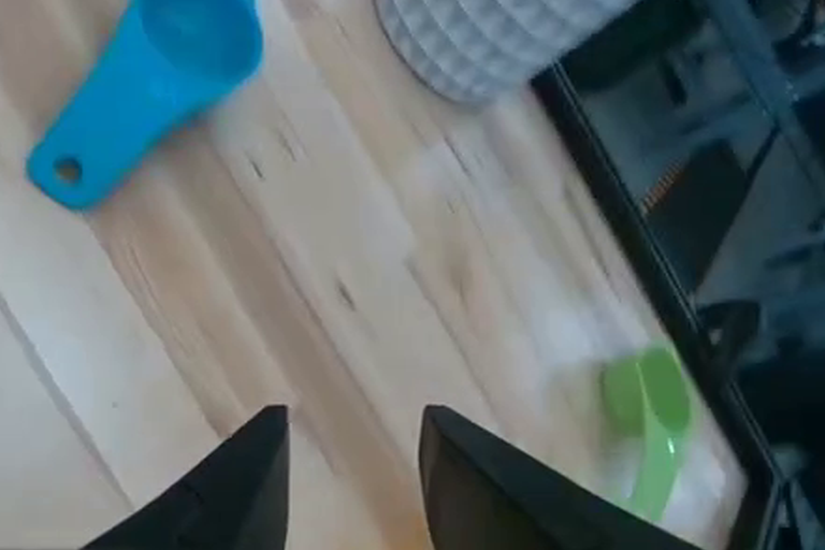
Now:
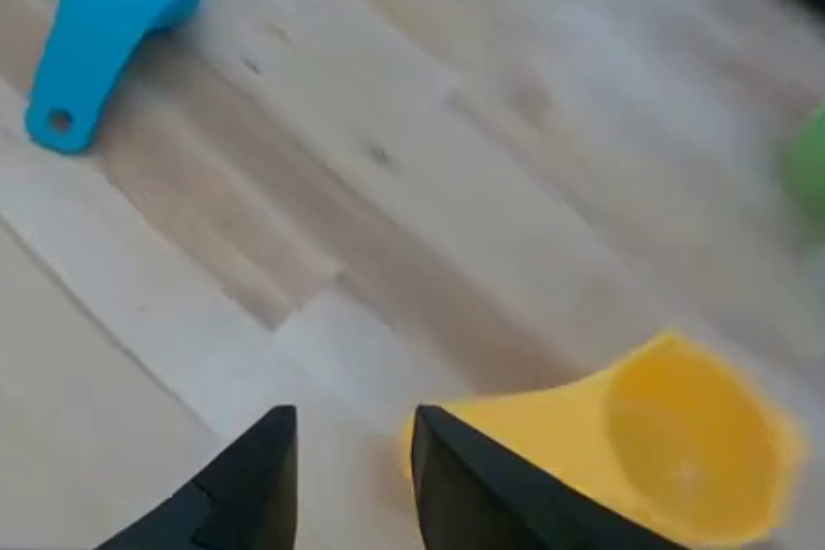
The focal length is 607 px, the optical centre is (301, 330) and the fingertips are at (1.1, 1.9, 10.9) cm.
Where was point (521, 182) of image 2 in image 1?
[444, 351]
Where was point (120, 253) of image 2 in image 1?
[101, 337]
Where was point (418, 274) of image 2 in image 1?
[359, 420]
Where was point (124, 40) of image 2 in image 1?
[161, 112]
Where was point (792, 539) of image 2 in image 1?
out of view
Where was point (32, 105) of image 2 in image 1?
[42, 145]
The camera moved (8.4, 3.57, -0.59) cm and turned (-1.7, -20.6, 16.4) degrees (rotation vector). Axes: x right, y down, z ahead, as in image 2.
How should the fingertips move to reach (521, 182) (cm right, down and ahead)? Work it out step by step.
Same point in image 1: (444, 351)
Lens distortion: small
Without the rotation = (444, 351) rotated by (1.7, 20.6, -16.4) degrees = (702, 252)
Shift in x = 702 - 521 = 181 px
Pixels from centre = 702 - 301 = 401 px
Depth = (focal length * move right - pixels from centre * move ahead) / shift = (607 * 8.4 - 401 * (-0.59)) / 181 = (5098.8 - (-236.59)) / 181 = 5335.39 / 181 = 29.5 cm
Right of the camera = (x - centre x) * depth / focal length = (521 - 301) * 29.5 / 607 = 10.7 cm
Down from the camera = (y - centre y) * depth / focal length = (182 - 330) * 29.5 / 607 = -7.2 cm
From the fingertips = (right, down, depth) - fingertips = (10.7, -7.2, 29.5) - (1.1, 1.9, 10.9) = (9.6, -9.1, 18.6) cm
Is that point where the fingertips would close? no
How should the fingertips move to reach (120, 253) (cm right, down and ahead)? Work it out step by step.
Same point in image 1: (101, 337)
Lens distortion: small
Without the rotation = (101, 337) rotated by (1.7, 20.6, -16.4) degrees = (330, 342)
Shift in x = 330 - 120 = 210 px
Pixels from centre = 330 - 301 = 29 px
Depth = (focal length * move right - pixels from centre * move ahead) / shift = (607 * 8.4 - 29 * (-0.59)) / 210 = (5098.8 - (-17.11)) / 210 = 5115.91 / 210 = 24.4 cm
Right of the camera = (x - centre x) * depth / focal length = (120 - 301) * 24.4 / 607 = -7.3 cm
Down from the camera = (y - centre y) * depth / focal length = (253 - 330) * 24.4 / 607 = -3.1 cm
From the fingertips = (right, down, depth) - fingertips = (-7.3, -3.1, 24.4) - (1.1, 1.9, 10.9) = (-8.4, -5.0, 13.5) cm
Is that point where the fingertips would close? no
